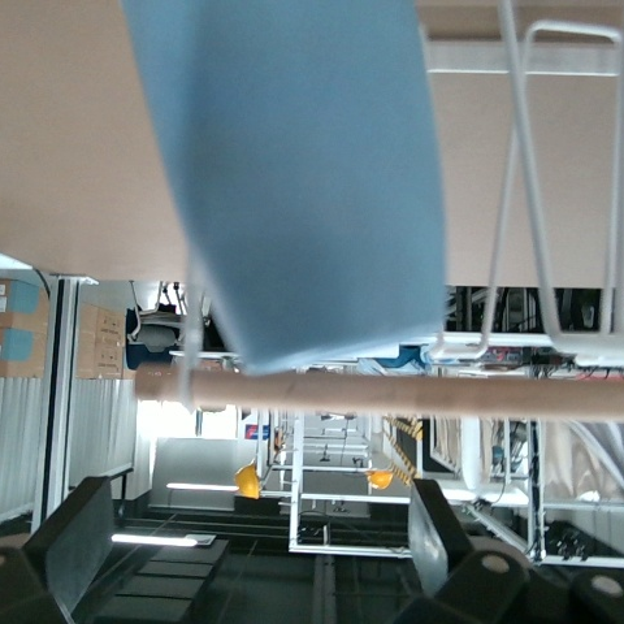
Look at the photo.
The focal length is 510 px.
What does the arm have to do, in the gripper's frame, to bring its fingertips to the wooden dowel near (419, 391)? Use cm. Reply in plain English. Your fingertips get to the wooden dowel near (419, 391) if you move the hand 5.0 cm to the right, 3.9 cm up and 0.1 cm back.
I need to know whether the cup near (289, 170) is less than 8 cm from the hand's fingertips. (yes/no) no
